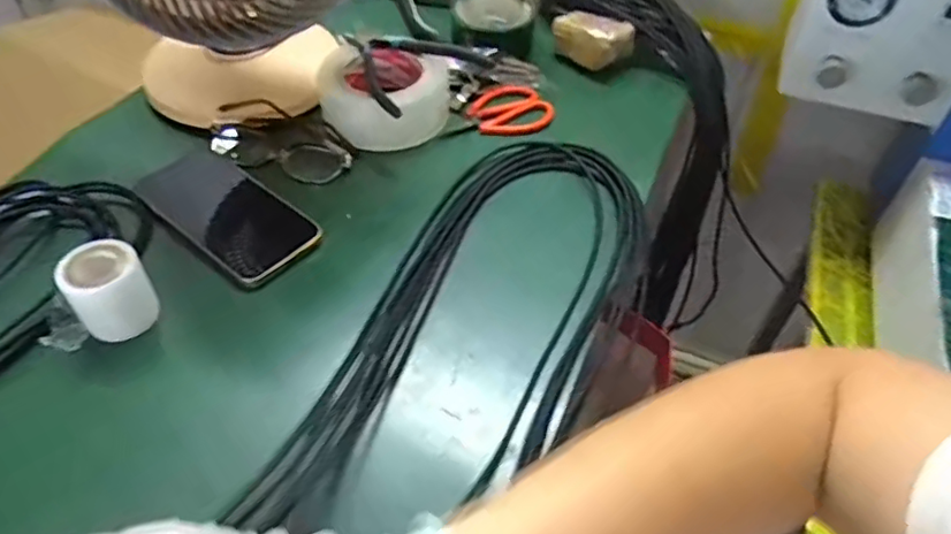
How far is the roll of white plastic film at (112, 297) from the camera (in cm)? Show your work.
Endpoints: (84, 243), (132, 338)
Physical span ≈ 7.4 cm
Apparent span = √((132 - 84)² + (338 - 243)²) = 106 px
Focal length ≈ 660 px
Distance = focal length × physical span / apparent span = 660 × 7.4 / 106 = 46.1 cm
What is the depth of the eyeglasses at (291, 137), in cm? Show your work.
Endpoints: (214, 122), (351, 167)
Physical span ≈ 13.0 cm
Apparent span = √((351 - 214)² + (167 - 122)²) = 144 px
Distance = focal length × physical span / apparent span = 660 × 13.0 / 144 = 59.6 cm
